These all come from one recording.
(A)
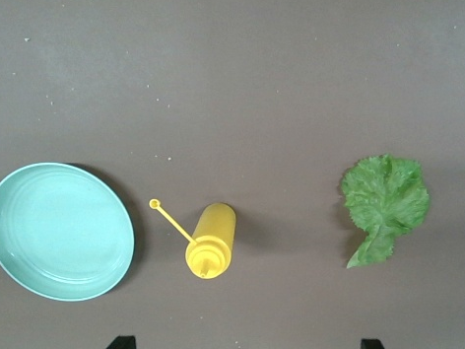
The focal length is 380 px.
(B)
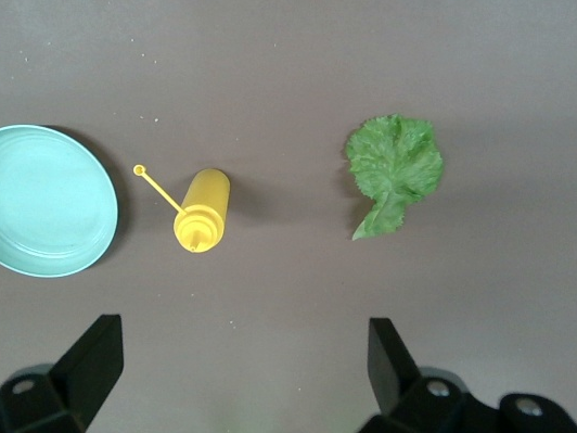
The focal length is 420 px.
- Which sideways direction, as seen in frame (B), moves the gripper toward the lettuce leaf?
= right
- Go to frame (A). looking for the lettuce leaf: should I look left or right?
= right
